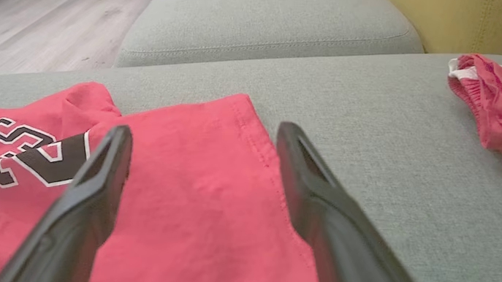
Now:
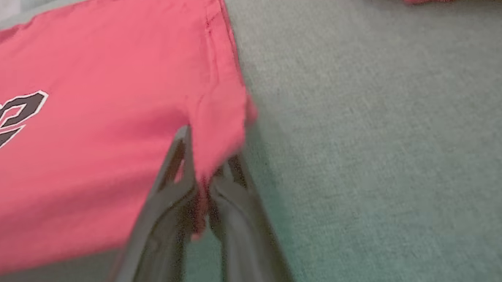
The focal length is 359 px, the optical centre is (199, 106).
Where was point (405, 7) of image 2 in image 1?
out of view
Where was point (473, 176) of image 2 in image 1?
out of view
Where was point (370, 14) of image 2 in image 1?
out of view
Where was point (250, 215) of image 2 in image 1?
on the gripper
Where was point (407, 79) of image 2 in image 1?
out of view
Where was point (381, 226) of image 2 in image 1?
out of view
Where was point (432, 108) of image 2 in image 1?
out of view
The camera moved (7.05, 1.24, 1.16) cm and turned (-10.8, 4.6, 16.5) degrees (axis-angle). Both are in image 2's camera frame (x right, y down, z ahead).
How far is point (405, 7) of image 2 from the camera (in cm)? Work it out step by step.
In image 1: out of view, so can't triangulate
Estimated depth ≈ 23.9 cm
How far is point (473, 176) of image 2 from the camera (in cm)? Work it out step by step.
In image 1: out of view, so can't triangulate
Estimated depth ≈ 15.9 cm
